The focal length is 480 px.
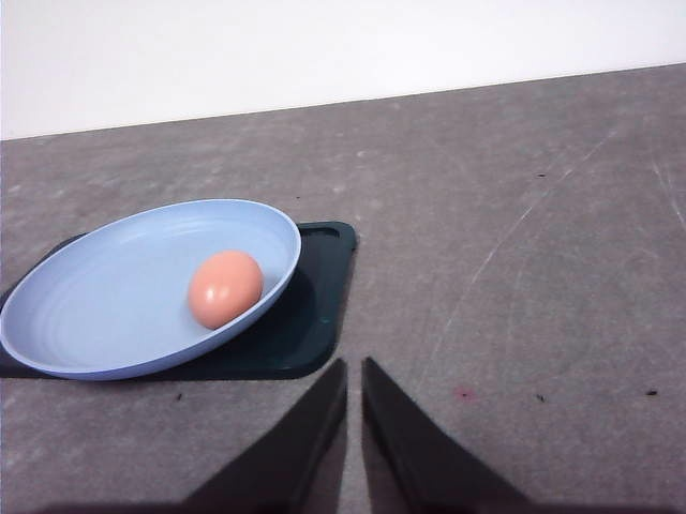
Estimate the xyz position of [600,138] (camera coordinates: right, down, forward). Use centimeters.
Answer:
(25.0, -11.8, 49.1)

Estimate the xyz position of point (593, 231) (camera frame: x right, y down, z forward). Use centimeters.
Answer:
(17.8, -1.8, 35.9)

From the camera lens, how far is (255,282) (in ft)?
0.996

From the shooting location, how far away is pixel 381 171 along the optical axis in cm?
49.5

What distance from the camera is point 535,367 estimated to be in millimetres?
262

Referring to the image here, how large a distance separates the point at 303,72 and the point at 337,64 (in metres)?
0.048

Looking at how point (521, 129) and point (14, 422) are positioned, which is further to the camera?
point (521, 129)

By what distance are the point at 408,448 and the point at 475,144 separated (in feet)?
1.585

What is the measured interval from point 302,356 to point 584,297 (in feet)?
0.582

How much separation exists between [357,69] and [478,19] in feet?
0.553

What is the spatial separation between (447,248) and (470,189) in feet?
0.324

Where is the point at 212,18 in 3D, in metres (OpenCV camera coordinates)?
(-0.186, -0.316, 0.649)

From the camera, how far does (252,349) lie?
29.4 centimetres

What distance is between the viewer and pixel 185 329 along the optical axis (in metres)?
0.314

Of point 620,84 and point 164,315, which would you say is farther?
point 620,84

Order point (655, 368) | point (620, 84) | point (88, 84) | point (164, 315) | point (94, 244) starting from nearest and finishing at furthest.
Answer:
point (655, 368) < point (164, 315) < point (94, 244) < point (620, 84) < point (88, 84)

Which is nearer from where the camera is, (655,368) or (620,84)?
(655,368)

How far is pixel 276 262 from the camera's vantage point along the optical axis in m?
0.355

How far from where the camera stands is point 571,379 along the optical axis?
0.253 m

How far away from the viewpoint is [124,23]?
25.93 inches

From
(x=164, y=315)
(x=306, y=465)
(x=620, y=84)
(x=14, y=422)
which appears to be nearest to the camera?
(x=306, y=465)

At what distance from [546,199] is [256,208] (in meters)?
0.240

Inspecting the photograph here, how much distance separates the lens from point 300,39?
0.657m
